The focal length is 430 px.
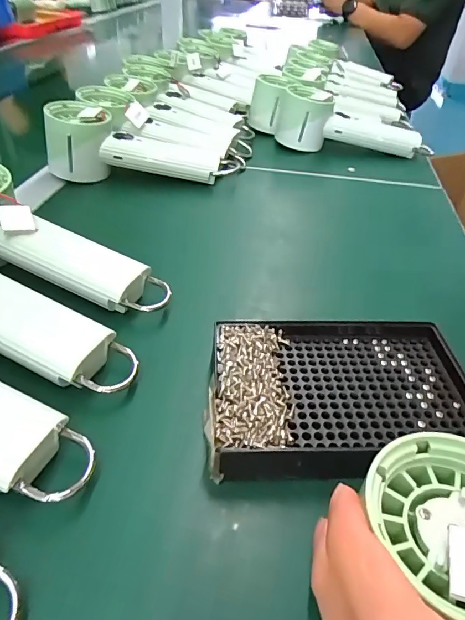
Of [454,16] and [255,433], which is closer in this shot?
[255,433]

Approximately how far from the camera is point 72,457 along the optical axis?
21.5 cm

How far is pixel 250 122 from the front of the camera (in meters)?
0.596

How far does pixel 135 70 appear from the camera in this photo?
0.586 metres

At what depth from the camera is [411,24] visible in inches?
55.73

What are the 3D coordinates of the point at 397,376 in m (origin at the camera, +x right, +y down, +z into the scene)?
(0.094, 0.038, 0.247)

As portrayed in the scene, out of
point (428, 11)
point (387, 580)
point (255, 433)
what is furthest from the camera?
point (428, 11)

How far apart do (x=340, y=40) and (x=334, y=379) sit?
1.582 m

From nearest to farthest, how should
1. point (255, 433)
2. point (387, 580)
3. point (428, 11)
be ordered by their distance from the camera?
1. point (387, 580)
2. point (255, 433)
3. point (428, 11)

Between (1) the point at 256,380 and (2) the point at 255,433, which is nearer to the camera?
(2) the point at 255,433

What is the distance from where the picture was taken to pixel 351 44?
1468mm

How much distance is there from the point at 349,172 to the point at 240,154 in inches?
5.14

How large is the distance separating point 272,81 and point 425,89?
52.93 inches

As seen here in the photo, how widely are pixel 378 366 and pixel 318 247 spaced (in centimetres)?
15.5

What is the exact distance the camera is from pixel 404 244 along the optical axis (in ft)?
1.295

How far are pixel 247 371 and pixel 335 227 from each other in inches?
9.38

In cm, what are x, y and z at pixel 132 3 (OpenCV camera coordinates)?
(-37.3, -113.9, 160.5)

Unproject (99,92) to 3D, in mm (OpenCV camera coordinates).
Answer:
(-153, -250, 496)

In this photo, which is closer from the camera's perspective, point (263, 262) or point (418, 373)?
point (418, 373)

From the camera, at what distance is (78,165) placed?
0.431 metres

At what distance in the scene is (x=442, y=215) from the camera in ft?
1.404

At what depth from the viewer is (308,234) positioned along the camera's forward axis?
1.302 feet

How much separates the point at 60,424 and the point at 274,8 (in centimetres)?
197.4
